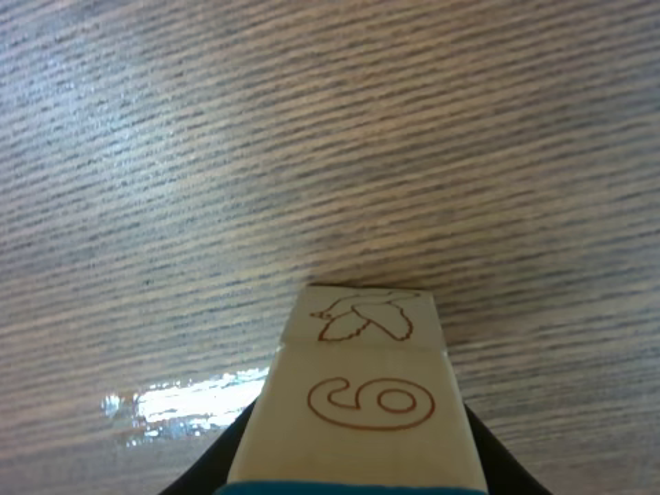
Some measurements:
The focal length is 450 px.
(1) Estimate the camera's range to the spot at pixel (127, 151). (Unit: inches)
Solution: approx. 4.0 inches
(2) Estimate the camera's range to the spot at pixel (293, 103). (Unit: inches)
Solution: approx. 3.7 inches
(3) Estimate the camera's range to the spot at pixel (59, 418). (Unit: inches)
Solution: approx. 5.2 inches
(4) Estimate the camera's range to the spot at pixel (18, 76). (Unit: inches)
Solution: approx. 4.0 inches
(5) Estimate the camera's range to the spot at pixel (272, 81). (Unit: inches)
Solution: approx. 3.7 inches
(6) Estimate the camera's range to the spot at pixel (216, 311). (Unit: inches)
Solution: approx. 4.5 inches
